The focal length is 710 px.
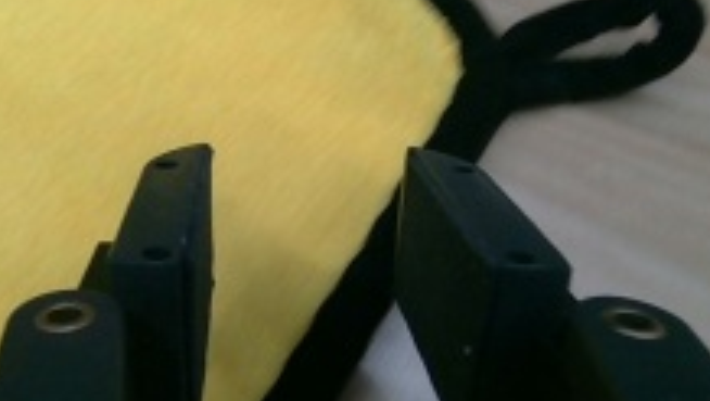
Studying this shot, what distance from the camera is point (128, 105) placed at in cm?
14.2

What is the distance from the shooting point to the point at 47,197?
11.8 centimetres

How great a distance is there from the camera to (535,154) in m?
0.15

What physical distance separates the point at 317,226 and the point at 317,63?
4.1cm

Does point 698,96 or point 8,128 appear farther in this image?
point 698,96

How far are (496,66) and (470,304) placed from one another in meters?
0.09

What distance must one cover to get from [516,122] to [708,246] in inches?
1.72

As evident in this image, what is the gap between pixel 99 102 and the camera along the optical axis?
0.14m

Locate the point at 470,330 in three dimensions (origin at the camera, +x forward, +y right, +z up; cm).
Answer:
(7.8, 1.2, -1.4)

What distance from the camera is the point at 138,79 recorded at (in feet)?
0.48

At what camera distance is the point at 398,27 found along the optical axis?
0.16 meters

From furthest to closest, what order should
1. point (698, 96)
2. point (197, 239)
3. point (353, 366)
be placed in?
point (698, 96), point (353, 366), point (197, 239)

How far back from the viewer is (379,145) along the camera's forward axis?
0.478 ft

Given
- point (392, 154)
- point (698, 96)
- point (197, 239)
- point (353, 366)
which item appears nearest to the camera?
point (197, 239)

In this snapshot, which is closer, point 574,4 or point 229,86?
point 229,86

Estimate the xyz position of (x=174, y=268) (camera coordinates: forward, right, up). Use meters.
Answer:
(0.070, -0.018, -0.007)

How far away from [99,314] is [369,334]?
0.220 ft

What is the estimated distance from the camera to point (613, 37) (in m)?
0.18

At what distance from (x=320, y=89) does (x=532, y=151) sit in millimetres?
46

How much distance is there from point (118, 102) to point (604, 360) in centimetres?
10.8

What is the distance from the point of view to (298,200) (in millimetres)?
136

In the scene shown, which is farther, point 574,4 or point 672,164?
point 574,4

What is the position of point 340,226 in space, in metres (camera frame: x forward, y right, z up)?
(0.131, -0.003, -0.005)
